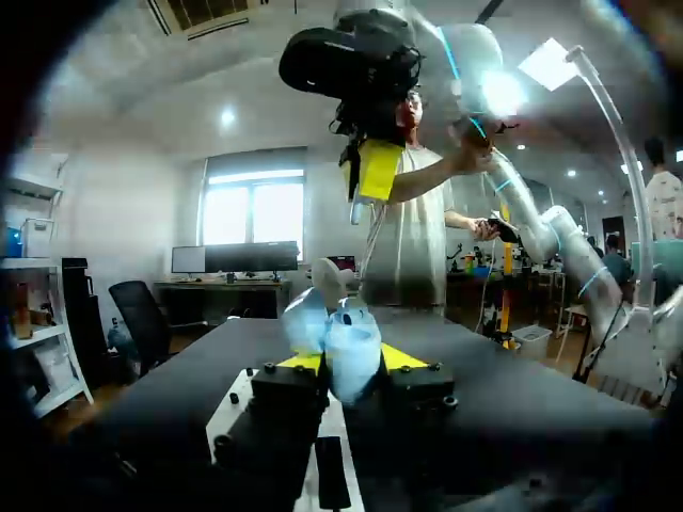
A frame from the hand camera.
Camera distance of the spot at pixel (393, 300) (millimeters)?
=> roughly 790 millimeters
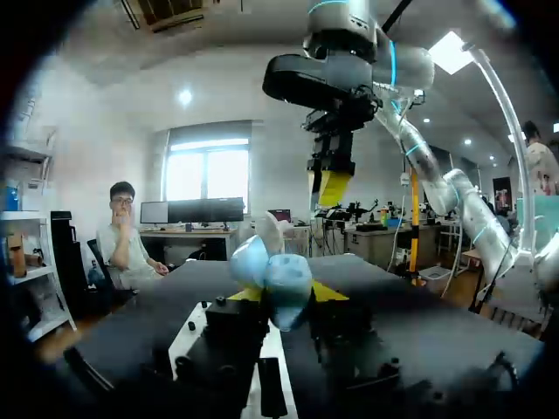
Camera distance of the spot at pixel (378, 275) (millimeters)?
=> roughly 459 millimeters
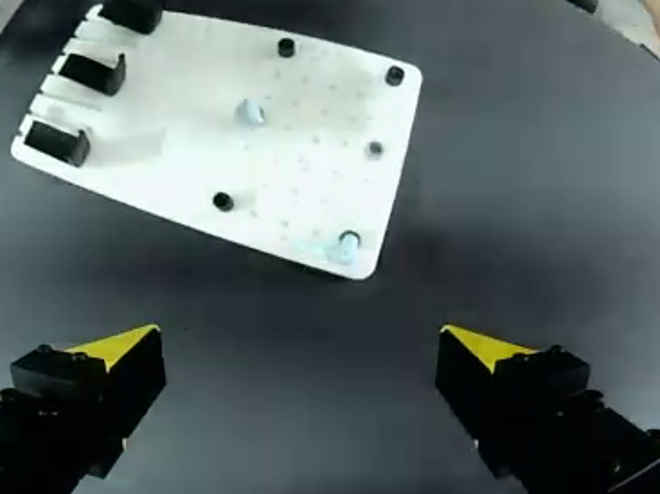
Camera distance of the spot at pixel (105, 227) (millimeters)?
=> roughly 229 millimeters
